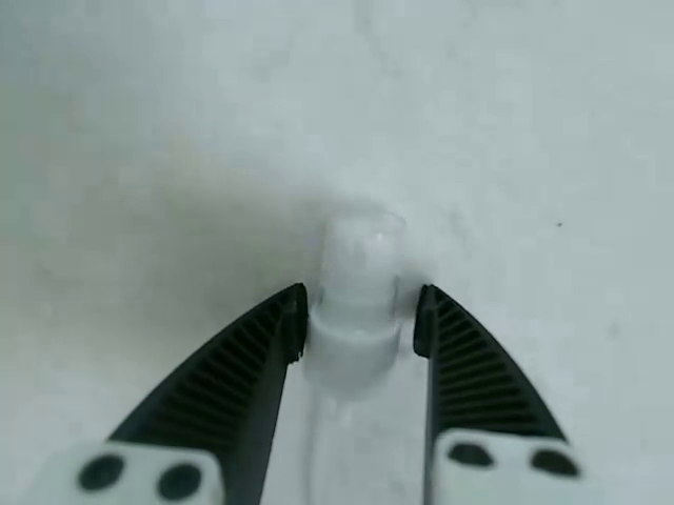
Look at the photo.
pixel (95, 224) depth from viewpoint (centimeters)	14
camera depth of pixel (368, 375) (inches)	5
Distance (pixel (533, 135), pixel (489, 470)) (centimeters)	10
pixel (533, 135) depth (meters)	0.14
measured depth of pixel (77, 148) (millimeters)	136
